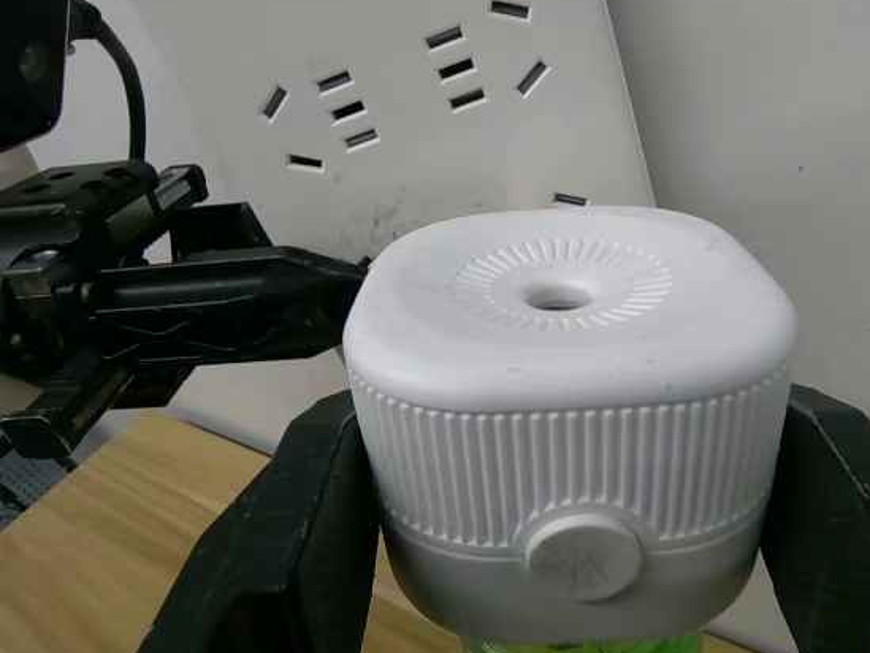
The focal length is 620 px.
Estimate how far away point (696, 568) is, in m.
0.074
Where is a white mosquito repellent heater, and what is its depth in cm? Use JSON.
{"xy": [568, 378], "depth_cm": 6.4}
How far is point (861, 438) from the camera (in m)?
0.073
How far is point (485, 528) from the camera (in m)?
0.071
